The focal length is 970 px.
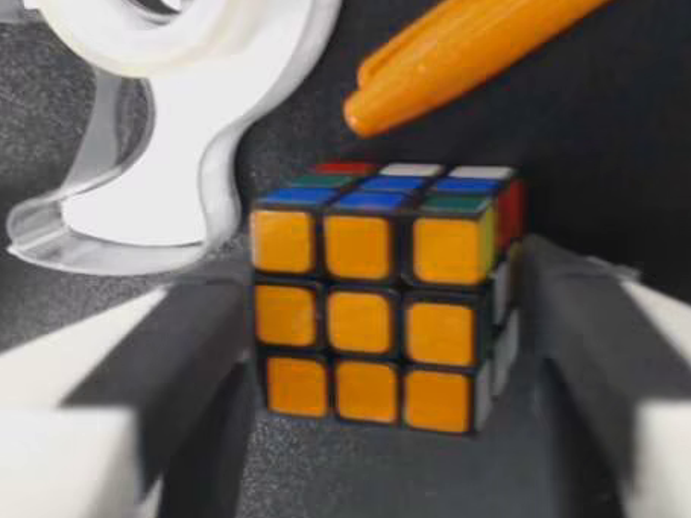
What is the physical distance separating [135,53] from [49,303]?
63 mm

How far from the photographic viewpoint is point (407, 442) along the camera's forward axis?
0.184m

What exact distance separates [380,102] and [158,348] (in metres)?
0.083

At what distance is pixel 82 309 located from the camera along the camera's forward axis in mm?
200

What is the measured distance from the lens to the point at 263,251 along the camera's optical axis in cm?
12.4

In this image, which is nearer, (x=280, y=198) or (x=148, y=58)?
(x=280, y=198)

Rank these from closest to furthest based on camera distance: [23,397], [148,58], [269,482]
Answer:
[23,397]
[148,58]
[269,482]

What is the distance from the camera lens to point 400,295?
0.391 feet

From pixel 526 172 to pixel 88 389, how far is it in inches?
4.10

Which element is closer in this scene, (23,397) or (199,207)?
(23,397)

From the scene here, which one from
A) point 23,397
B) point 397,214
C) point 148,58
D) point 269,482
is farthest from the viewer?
point 269,482

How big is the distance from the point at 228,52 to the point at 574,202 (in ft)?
0.208

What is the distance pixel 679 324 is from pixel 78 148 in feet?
0.439

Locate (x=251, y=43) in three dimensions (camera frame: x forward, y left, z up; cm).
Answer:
(16.2, 1.6, 3.6)

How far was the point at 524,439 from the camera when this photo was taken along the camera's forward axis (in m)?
0.175

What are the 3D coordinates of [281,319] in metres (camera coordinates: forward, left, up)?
(0.124, 0.008, -0.008)

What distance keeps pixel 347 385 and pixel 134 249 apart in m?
0.077

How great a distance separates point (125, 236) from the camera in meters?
0.188

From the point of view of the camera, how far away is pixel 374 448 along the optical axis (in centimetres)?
18.6

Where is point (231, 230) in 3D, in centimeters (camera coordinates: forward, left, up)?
(18.0, 2.1, 0.5)

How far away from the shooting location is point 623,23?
5.98 inches

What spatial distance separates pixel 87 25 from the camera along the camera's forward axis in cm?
16.7

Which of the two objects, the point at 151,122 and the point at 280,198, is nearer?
the point at 280,198
